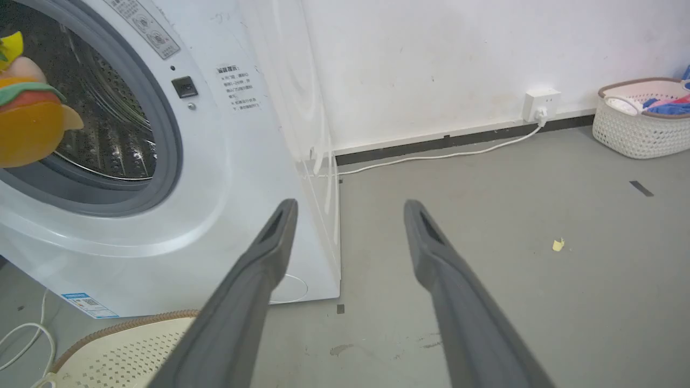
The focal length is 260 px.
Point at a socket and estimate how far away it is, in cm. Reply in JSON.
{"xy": [540, 97], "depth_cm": 80.7}
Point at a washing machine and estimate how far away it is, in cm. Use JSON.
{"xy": [135, 213], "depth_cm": 42.5}
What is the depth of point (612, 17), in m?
0.69
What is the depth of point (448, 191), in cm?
77.9
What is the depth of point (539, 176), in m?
0.75
